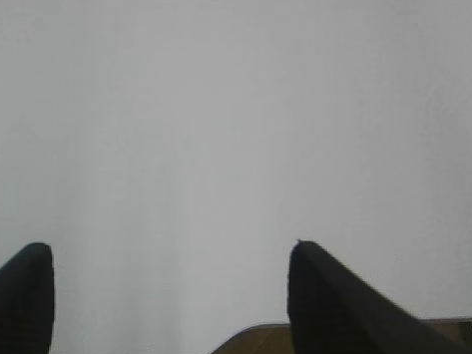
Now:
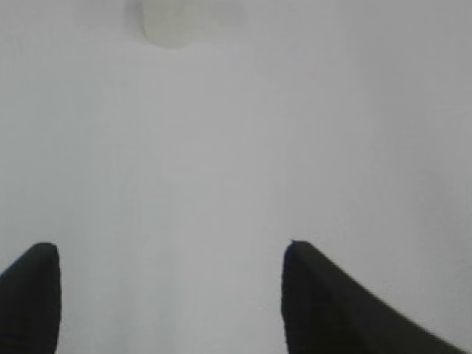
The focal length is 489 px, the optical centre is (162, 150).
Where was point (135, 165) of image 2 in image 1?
[132, 115]
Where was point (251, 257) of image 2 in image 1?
[254, 209]
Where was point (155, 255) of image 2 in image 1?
[155, 210]
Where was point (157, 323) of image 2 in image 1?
[159, 279]
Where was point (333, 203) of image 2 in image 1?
[339, 151]
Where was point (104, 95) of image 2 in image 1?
[96, 39]
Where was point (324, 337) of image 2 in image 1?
on the gripper
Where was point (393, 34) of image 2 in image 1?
out of view
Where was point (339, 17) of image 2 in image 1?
out of view
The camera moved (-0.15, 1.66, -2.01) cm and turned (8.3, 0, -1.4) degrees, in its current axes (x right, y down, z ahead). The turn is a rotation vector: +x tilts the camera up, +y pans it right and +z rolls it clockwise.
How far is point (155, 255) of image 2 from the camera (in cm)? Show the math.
In image 1: (155, 210)
Lens distortion: small
With the camera's turn undone = (155, 210) rotated by (-8.3, 0, 1.4) degrees = (152, 284)
Parallax in y = 284 - 255 = 29 px
Pixels from centre = 284 - 150 = 134 px
Depth = (focal length * move down - pixels from centre * move ahead) / parallax = (489 * 1.66 - 134 * (-2.01)) / 29 = (811.74 - (-269.34)) / 29 = 1081.08 / 29 = 37.3 cm
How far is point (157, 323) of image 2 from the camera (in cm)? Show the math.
In image 1: (159, 279)
Lens distortion: small
With the camera's turn undone = (159, 279) rotated by (-8.3, 0, 1.4) degrees = (155, 358)
Parallax in y = 358 - 323 = 35 px
Pixels from centre = 358 - 150 = 208 px
Depth = (focal length * move down - pixels from centre * move ahead) / parallax = (489 * 1.66 - 208 * (-2.01)) / 35 = (811.74 - (-418.08)) / 35 = 1229.82 / 35 = 35.1 cm
